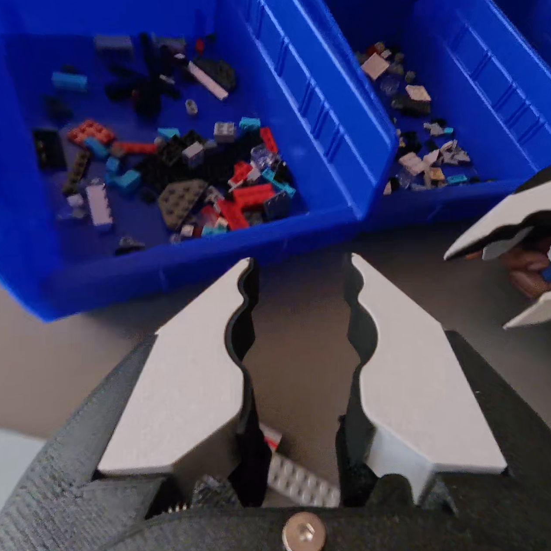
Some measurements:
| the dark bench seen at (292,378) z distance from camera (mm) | 233 |
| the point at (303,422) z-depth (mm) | 220 |
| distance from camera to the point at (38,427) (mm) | 193 |
